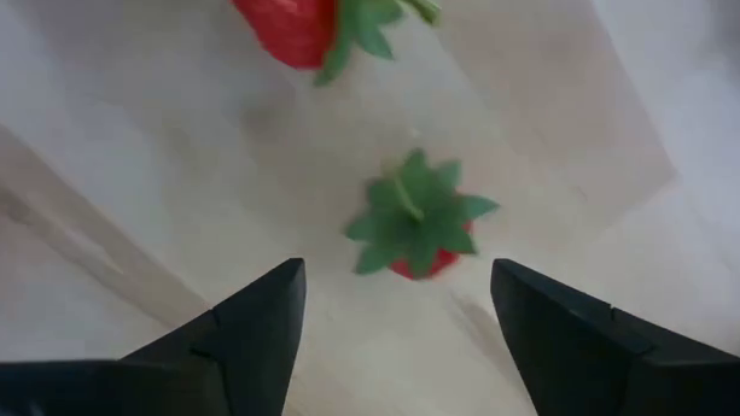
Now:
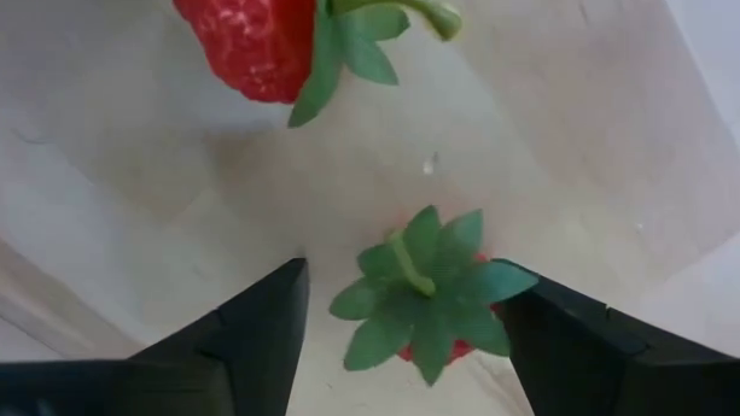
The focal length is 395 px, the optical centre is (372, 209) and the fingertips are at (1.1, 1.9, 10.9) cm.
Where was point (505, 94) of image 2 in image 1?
[476, 73]
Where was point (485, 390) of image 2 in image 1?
[456, 321]
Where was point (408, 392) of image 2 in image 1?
[396, 310]
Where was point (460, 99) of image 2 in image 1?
[441, 75]
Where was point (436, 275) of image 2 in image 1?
[424, 207]
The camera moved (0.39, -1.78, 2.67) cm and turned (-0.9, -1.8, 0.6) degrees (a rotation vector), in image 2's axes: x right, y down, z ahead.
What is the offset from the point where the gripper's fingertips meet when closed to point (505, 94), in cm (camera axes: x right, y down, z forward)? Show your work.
Match in image 1: (476, 73)
Lens distortion: small
With the camera's turn undone = (476, 73) rotated by (0.9, 1.8, -0.6) degrees = (489, 64)
Disparity in y = 64 − 94 = -30 px
Pixels from centre = 64 − 209 = -145 px
Depth = (focal length × move down − pixels from centre × move ahead) / disparity = (395 × (-1.78) − (-145) × 2.67) / (-30) = (-703.1 − (-387.15)) / (-30) = -315.95 / (-30) = 10.5 cm
Right of the camera = (x − centre x) × depth / focal length = (505 − 372) × 10.5 / 395 = 3.5 cm
Down from the camera = (y − centre y) × depth / focal length = (94 − 209) × 10.5 / 395 = -3.1 cm
From the fingertips = (right, down, depth) − fingertips = (3.5, -3.1, 10.5) − (1.1, 1.9, 10.9) = (2.4, -5.0, -0.4) cm
Between the fingers? no
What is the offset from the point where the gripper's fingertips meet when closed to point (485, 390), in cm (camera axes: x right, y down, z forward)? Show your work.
Match in image 1: (456, 321)
Lens distortion: small
With the camera's turn undone = (456, 321) rotated by (0.9, 1.8, -0.6) degrees = (470, 314)
Disparity in y = 314 − 390 = -76 px
Pixels from centre = 314 − 209 = 105 px
Depth = (focal length × move down − pixels from centre × move ahead) / disparity = (395 × (-1.78) − 105 × 2.67) / (-76) = (-703.1 − 280.35) / (-76) = -983.45 / (-76) = 12.9 cm
Right of the camera = (x − centre x) × depth / focal length = (485 − 372) × 12.9 / 395 = 3.7 cm
Down from the camera = (y − centre y) × depth / focal length = (390 − 209) × 12.9 / 395 = 5.9 cm
From the fingertips = (right, down, depth) − fingertips = (3.7, 5.9, 12.9) − (1.1, 1.9, 10.9) = (2.6, 4.0, 2.0) cm
Between the fingers? no
